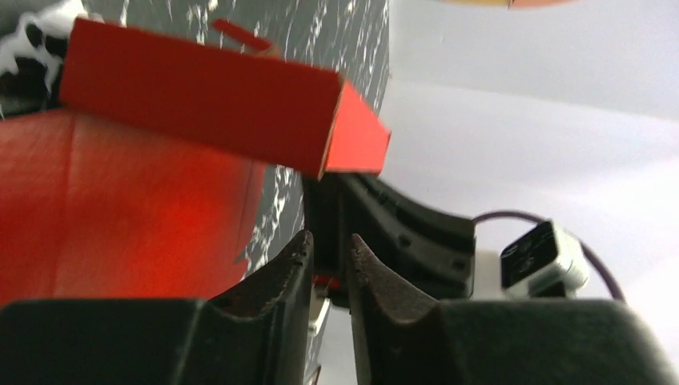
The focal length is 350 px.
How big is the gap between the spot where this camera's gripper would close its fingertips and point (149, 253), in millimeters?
81

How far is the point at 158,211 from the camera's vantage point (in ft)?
0.511

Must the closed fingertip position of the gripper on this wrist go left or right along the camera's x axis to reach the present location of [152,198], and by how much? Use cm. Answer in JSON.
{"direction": "left", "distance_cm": 7.6}

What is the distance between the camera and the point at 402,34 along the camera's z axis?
752 millimetres

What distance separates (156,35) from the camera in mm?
91

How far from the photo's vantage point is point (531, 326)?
32mm

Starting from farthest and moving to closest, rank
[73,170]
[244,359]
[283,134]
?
[73,170] > [283,134] > [244,359]

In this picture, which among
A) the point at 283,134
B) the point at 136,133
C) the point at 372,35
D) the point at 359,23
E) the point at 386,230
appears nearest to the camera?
the point at 283,134

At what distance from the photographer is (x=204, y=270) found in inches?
8.10

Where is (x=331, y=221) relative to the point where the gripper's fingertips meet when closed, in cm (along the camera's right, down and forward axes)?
(0.1, -0.2, 6.5)

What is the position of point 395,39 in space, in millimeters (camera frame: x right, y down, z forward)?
(140, -349, 772)

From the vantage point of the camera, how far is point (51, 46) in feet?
0.321

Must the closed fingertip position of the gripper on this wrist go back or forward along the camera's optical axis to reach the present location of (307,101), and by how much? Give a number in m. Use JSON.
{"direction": "back", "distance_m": 0.061}

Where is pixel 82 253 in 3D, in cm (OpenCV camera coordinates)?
(-8.9, 2.0, 12.1)

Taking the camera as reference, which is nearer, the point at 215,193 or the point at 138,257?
the point at 138,257

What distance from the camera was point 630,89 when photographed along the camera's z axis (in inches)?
28.23

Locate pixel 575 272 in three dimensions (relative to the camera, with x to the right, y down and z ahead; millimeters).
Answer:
(132, 42, 187)

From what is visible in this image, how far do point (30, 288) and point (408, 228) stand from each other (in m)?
0.181

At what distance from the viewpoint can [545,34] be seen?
648 mm

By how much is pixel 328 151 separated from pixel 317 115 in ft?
0.033

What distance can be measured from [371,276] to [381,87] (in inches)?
29.72

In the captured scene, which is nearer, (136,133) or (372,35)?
(136,133)

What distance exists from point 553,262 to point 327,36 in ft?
0.906

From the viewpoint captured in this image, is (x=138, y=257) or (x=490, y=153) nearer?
(x=138, y=257)

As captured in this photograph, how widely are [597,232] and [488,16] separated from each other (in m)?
0.521

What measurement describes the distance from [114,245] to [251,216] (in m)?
0.125

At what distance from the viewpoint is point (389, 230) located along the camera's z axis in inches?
7.84
